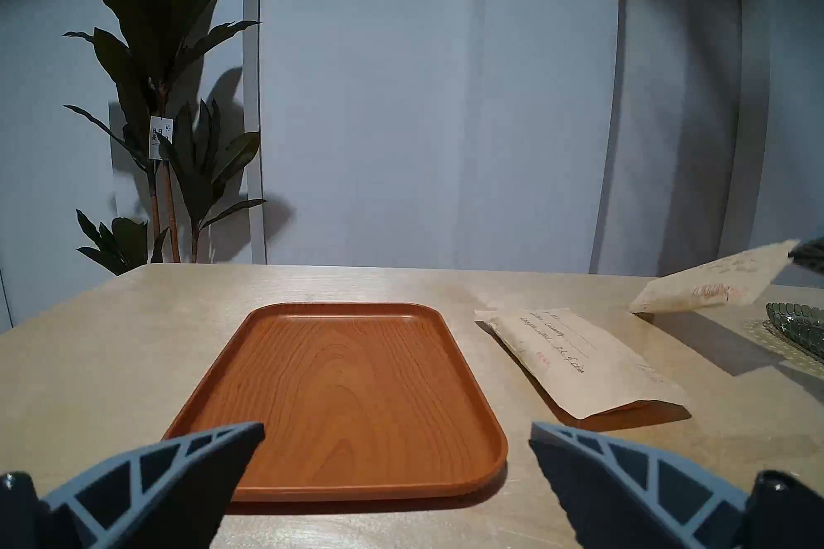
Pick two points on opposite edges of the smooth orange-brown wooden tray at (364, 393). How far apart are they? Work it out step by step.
True size ≈ 17.2 cm
Opposite edges: (187, 403), (485, 400)
Size in the image = √((485 - 187)² + (403 - 400)²) = 298 px
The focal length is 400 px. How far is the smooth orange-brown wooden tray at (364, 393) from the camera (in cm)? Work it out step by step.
Distance = focal length · true size / size in the image = 400 · 17.2 / 298 = 23.1 cm
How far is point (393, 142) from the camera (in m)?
1.543
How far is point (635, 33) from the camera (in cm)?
149.0
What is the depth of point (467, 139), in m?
1.532
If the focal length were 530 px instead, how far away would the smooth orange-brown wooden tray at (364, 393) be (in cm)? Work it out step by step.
Distance = focal length · true size / size in the image = 530 · 17.2 / 298 = 30.6 cm
